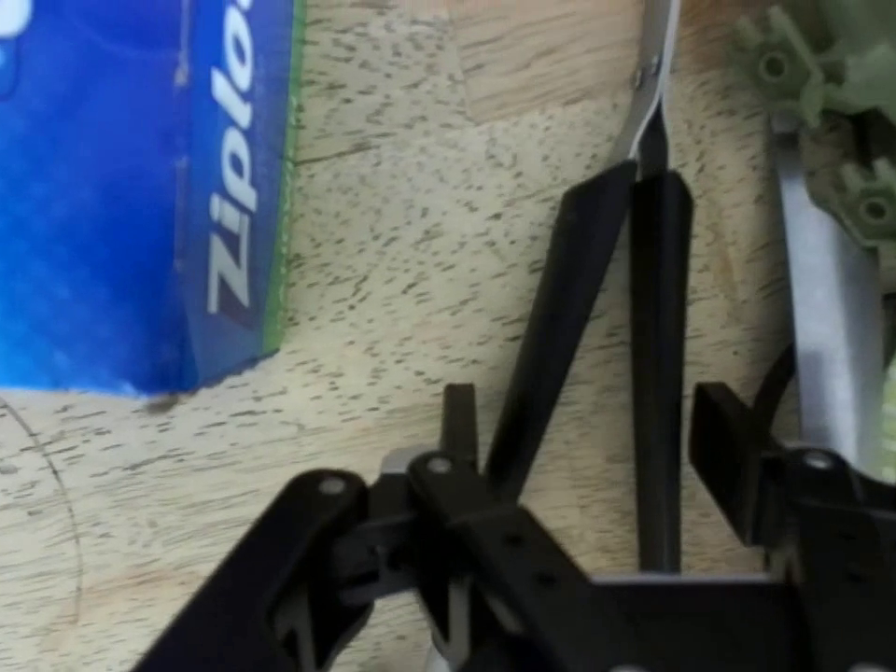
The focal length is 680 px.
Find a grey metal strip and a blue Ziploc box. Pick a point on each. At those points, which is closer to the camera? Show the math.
Grey metal strip: pixel (834, 328), depth ≈ 16.7 cm
Blue Ziploc box: pixel (75, 205), depth ≈ 9.0 cm
Compare the depths: 9.0 < 16.7
Closer to the camera: blue Ziploc box
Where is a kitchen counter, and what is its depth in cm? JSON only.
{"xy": [382, 279], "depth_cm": 17.0}
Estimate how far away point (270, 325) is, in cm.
14.7
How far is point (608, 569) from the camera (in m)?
0.181
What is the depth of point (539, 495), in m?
0.177
